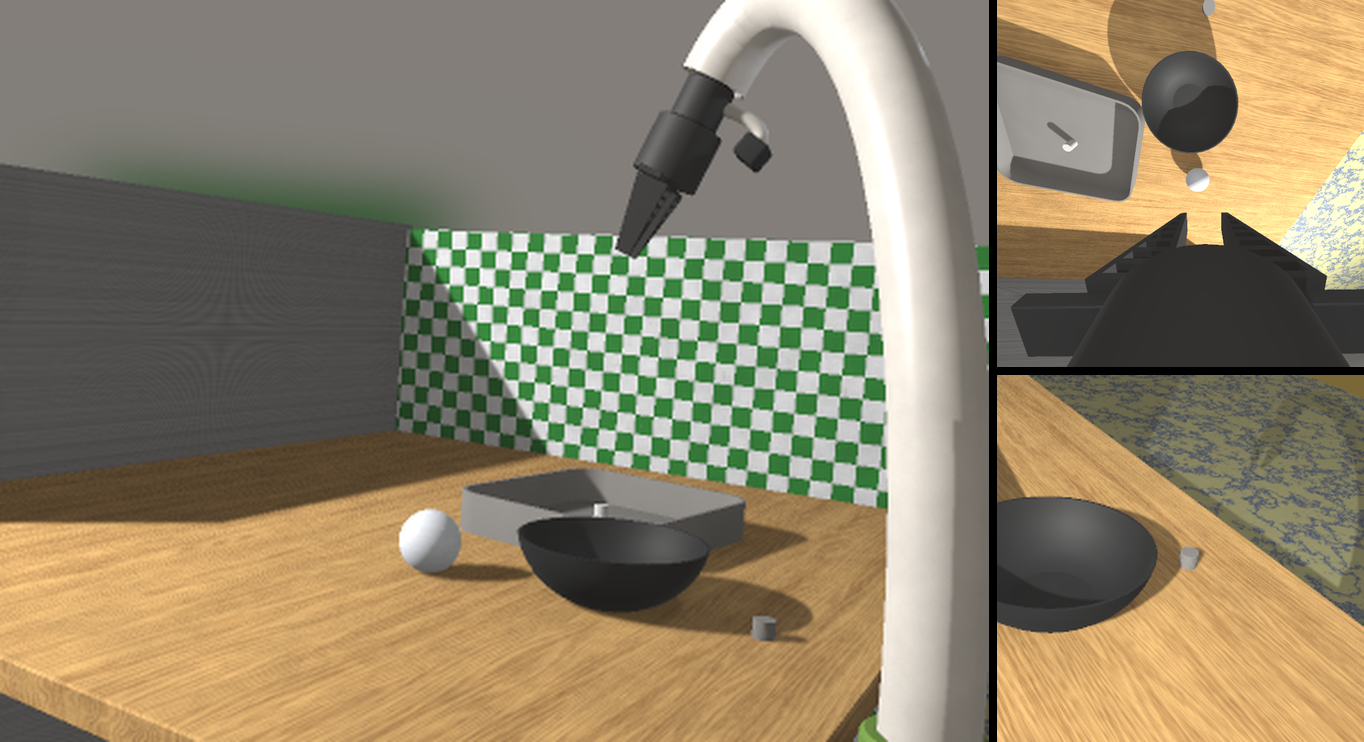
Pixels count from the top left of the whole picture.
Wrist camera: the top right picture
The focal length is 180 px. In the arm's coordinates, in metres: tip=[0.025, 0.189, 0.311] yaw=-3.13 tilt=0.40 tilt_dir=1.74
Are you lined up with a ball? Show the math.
Ball: at (1197, 179)
Spot straight below the gripper: (1191, 107)
Gap right in the picture ≈ 0.004 m
Gap up in the picture ≈ -0.167 m
Picture right, in the arm's axes = (cos(yaw), sin(yaw)) = (cos(-3.13), sin(-3.13)) = (-1.000, -0.012)
Picture up, in the arm's axes = (-sin(yaw), cos(yaw)) = (0.012, -1.000)
Move = gap right × picture right + gap up × picture up = 0.004 × (-1.000, -0.012) + (-0.167) × (0.012, -1.000) = (-0.006, 0.167) m
Target = tip + move = (0.025, 0.189) + (-0.006, 0.167) = (0.019, 0.356) m
Length of the move = √((-0.006)² + 0.167²) = 0.167 m
Lined up (within 0.02 m)? 0.167 ≥ 0.02, so no
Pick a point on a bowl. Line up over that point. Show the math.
Bowl: at (1189, 102)
Spot straight below the gripper: (1191, 107)
Gap right in the picture ≈ -0.005 m
Gap up in the picture ≈ 0.011 m
Picture right, in the arm's axes = (cos(yaw), sin(yaw)) = (cos(-3.13), sin(-3.13)) = (-1.000, -0.012)
Picture up, in the arm's axes = (-sin(yaw), cos(yaw)) = (0.012, -1.000)
Move = gap right × picture right + gap up × picture up = -0.005 × (-1.000, -0.012) + 0.011 × (0.012, -1.000) = (0.005, -0.011) m
Target = tip + move = (0.025, 0.189) + (0.005, -0.011) = (0.030, 0.178) m
Length of the move = √(0.005² + (-0.011)²) = 0.012 m
Lined up before moving (within 0.02 m)? 0.012 < 0.02, so yes
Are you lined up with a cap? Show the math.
Cap: at (1208, 7)
Spot straight below the gripper: (1191, 107)
Gap right in the picture ≈ 0.037 m
Gap up in the picture ≈ 0.164 m
Picture right, in the arm's axes = (cos(yaw), sin(yaw)) = (cos(-3.13), sin(-3.13)) = (-1.000, -0.012)
Picture up, in the arm's axes = (-sin(yaw), cos(yaw)) = (0.012, -1.000)
Move = gap right × picture right + gap up × picture up = 0.037 × (-1.000, -0.012) + 0.164 × (0.012, -1.000) = (-0.035, -0.164) m
Target = tip + move = (0.025, 0.189) + (-0.035, -0.164) = (-0.010, 0.025) m
Length of the move = √((-0.035)² + (-0.164)²) = 0.168 m
Lined up (within 0.02 m)? 0.168 ≥ 0.02, so no
